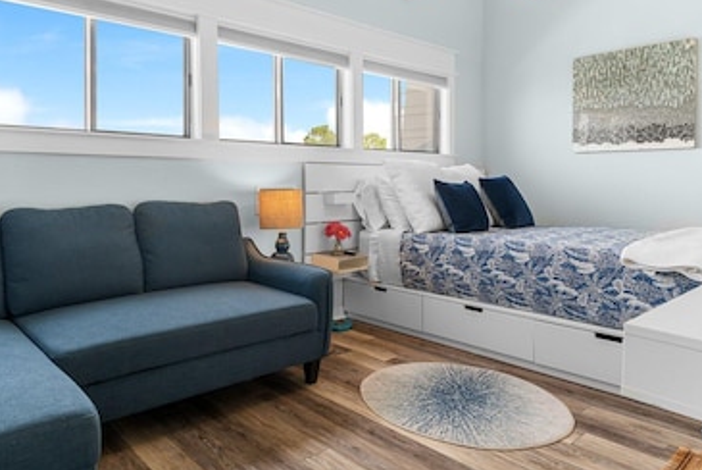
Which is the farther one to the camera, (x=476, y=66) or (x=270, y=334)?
(x=476, y=66)

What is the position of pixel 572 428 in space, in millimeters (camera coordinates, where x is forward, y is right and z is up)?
(2416, 890, -793)

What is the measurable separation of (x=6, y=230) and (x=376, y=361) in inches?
82.5

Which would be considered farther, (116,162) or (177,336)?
(116,162)

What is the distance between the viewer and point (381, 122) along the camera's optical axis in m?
4.37

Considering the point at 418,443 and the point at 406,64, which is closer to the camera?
the point at 418,443

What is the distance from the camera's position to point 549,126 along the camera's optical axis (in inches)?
192

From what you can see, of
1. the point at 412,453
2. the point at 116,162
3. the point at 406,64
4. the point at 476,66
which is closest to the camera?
the point at 412,453

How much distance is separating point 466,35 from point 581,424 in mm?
3742

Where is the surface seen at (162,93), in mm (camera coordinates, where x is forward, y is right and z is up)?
(2827, -1171, 875)

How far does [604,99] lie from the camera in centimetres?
451

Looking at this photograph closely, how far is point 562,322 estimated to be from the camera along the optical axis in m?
2.95

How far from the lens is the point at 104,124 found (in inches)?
102

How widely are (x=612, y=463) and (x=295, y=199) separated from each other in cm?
191

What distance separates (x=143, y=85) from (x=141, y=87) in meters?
0.02

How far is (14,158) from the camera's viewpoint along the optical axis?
216 cm

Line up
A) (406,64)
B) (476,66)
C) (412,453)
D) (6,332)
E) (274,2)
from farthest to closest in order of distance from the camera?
(476,66) > (406,64) > (274,2) > (412,453) > (6,332)

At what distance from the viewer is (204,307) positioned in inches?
86.6

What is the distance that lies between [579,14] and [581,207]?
1674 millimetres

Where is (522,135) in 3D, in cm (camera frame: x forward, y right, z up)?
(504, 157, 98)

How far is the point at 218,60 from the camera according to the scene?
2975 mm

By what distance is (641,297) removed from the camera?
275 centimetres

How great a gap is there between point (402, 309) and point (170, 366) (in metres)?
1.90
